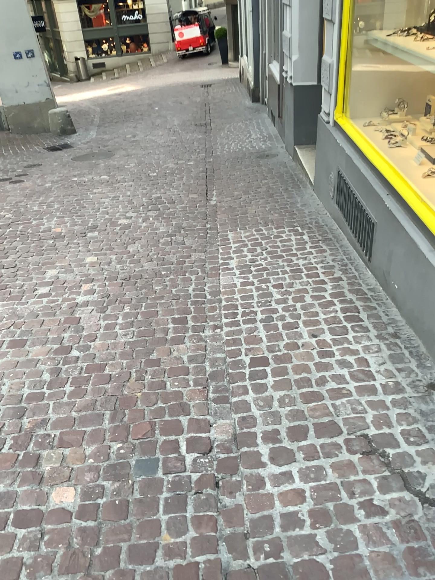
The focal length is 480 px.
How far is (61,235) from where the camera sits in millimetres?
4527

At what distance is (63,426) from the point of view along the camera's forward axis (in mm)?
2174

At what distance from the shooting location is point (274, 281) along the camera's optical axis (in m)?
3.35

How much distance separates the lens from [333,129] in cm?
411

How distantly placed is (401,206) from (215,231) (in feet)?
6.41

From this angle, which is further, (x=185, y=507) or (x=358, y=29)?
(x=358, y=29)

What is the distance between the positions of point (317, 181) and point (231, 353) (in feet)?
8.72

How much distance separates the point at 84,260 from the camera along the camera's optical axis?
397 centimetres

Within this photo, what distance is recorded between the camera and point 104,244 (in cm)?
427

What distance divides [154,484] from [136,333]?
1164mm

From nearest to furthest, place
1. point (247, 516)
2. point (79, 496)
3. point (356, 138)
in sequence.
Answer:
point (247, 516) → point (79, 496) → point (356, 138)

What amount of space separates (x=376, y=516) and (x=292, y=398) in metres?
0.68

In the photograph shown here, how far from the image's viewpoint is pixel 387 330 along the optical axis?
2.62 meters

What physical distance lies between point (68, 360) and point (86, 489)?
3.11ft

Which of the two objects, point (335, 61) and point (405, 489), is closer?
point (405, 489)

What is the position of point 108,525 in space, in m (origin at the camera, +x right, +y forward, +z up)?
(-0.38, 1.70, -0.85)

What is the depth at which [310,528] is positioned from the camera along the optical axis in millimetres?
1632

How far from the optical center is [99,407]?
2.28 metres

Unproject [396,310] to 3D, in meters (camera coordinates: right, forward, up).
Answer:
(1.05, 2.81, -0.16)

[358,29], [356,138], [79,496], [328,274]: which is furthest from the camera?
[358,29]

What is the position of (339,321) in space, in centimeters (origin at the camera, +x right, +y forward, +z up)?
(71, 277, -22)

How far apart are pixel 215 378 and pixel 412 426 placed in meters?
0.94
